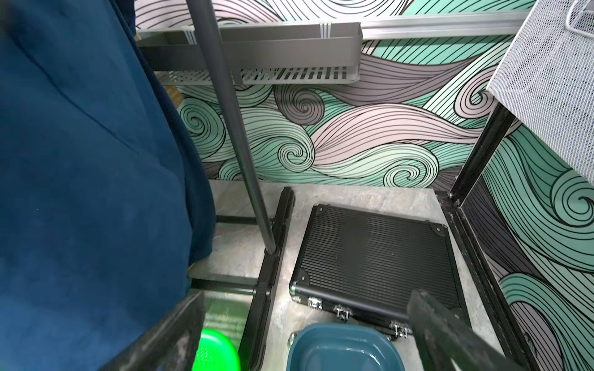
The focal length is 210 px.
Query: How far does the ribbed black case at [376, 253] sit to either side of the jaws? A rough figure will do. Tell me briefly.
Result: My estimate is 144 mm to the right.
Query: How much more forward travel do the fingers need to be level with the ribbed black case at [376, 253]? A rough figure will do. Tell me briefly.
Result: Something like 251 mm.
